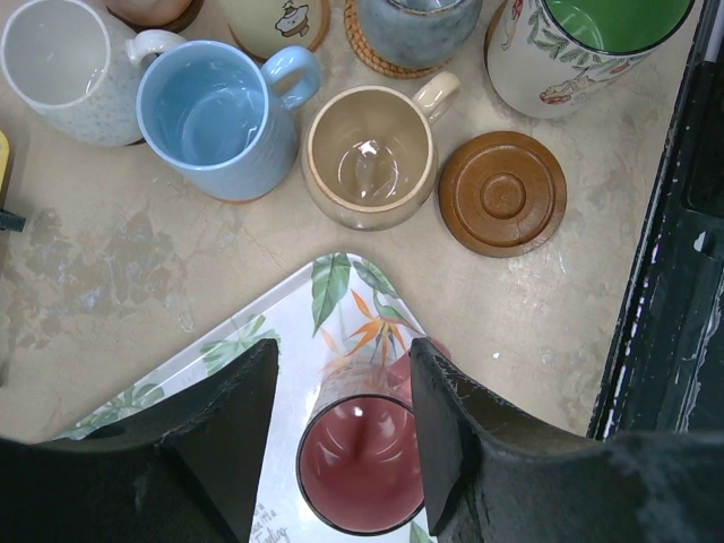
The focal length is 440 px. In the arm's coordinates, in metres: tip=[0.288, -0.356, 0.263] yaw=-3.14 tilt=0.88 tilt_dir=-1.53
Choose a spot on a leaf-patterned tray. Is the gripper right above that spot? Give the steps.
Leaf-patterned tray: pixel (337, 310)
Where the gripper would land: (366, 315)
Offset right in the image: about -0.025 m
Offset up in the image: about 0.004 m
Image right, in the arm's axes = (cos(yaw), sin(yaw)) = (cos(-3.14), sin(-3.14)) = (-1.000, -0.002)
Image up, in the arm's axes = (-sin(yaw), cos(yaw)) = (0.002, -1.000)
Move = offset right * image right + offset up * image up = -0.025 * (-1.000, -0.002) + 0.004 * (0.002, -1.000) = (0.025, -0.004) m
Target = tip + move = (0.288, -0.356) + (0.025, -0.004) = (0.313, -0.360) m
Length of the move = sqrt(0.025^2 + (-0.004)^2) = 0.025 m
Lined up (within 0.02 m)? 0.025 >= 0.02, so no
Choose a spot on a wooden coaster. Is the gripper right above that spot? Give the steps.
Wooden coaster: pixel (501, 189)
Where the gripper would land: (366, 315)
Offset right in the image: about 0.117 m
Offset up in the image: about 0.110 m
Image right, in the arm's axes = (cos(yaw), sin(yaw)) = (cos(-3.14), sin(-3.14)) = (-1.000, -0.002)
Image up, in the arm's axes = (-sin(yaw), cos(yaw)) = (0.002, -1.000)
Move = offset right * image right + offset up * image up = 0.117 * (-1.000, -0.002) + 0.110 * (0.002, -1.000) = (-0.117, -0.110) m
Target = tip + move = (0.288, -0.356) + (-0.117, -0.110) = (0.171, -0.466) m
Length of the move = sqrt((-0.117)^2 + (-0.110)^2) = 0.161 m
Lined up (within 0.02 m)? 0.161 >= 0.02, so no
